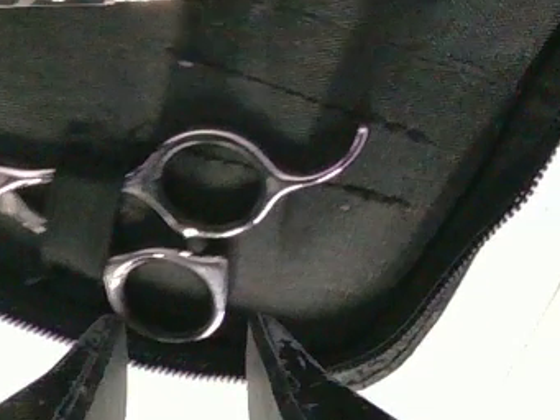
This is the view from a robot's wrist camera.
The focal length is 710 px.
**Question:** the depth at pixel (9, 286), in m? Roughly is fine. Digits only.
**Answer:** 0.16

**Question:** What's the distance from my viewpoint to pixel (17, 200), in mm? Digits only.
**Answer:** 153

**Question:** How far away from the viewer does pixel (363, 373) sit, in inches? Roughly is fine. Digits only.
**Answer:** 7

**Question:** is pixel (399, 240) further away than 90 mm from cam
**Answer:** Yep

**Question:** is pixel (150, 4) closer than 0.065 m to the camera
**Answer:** Nope

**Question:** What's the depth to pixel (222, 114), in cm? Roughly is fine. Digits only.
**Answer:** 14

